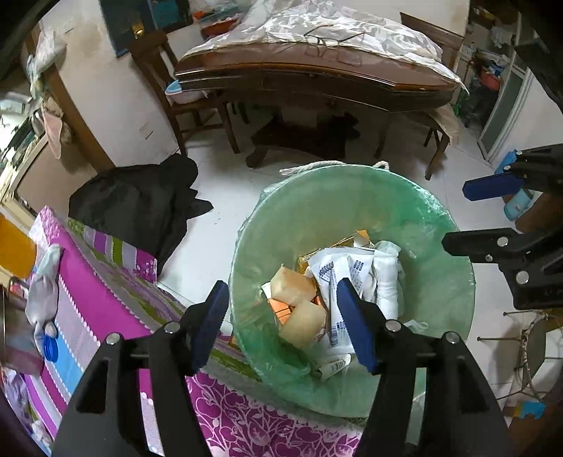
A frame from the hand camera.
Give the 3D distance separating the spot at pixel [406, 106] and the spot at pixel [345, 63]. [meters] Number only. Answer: 0.178
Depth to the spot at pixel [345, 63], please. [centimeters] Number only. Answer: 37.9
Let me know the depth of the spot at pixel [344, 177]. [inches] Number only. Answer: 9.6
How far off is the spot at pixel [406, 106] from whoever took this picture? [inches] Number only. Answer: 14.7
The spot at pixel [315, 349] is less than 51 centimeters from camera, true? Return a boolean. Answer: True
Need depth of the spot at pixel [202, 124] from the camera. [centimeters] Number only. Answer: 149.2
